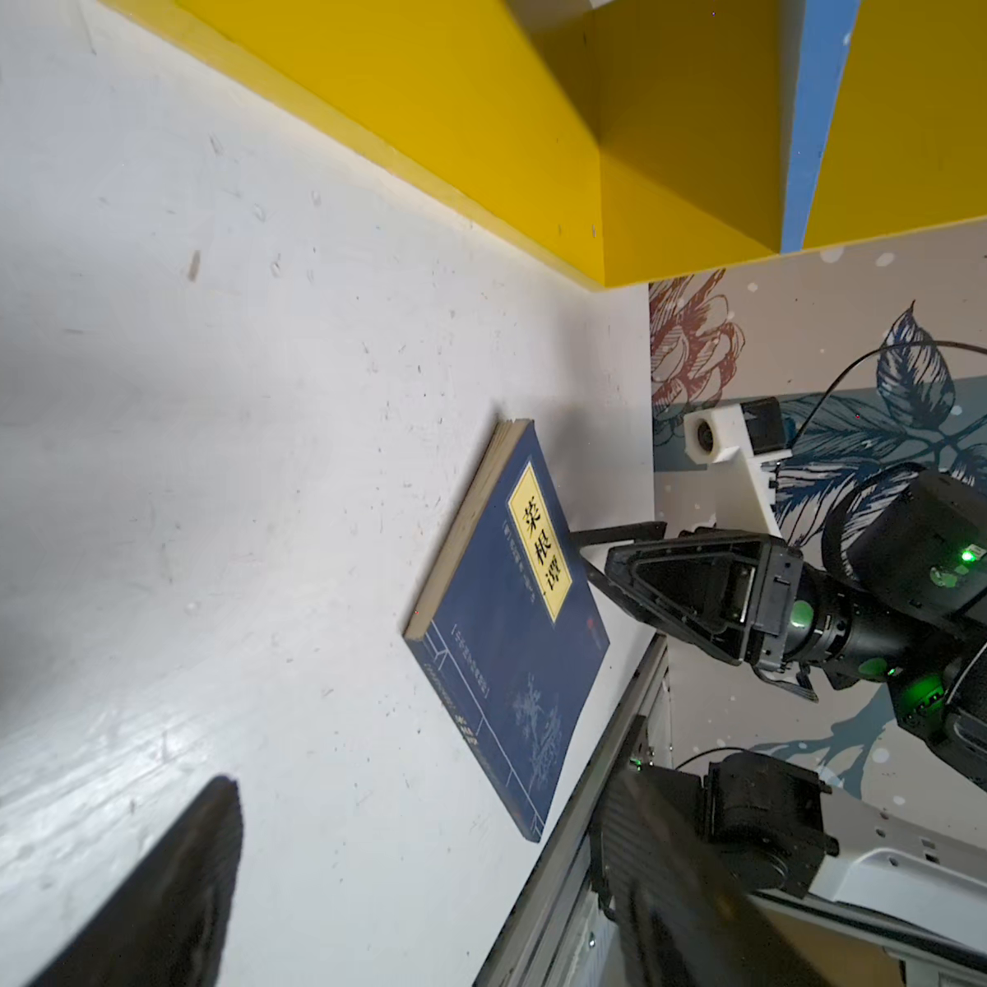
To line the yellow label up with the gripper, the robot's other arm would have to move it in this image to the left.
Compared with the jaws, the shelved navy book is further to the right in the image.
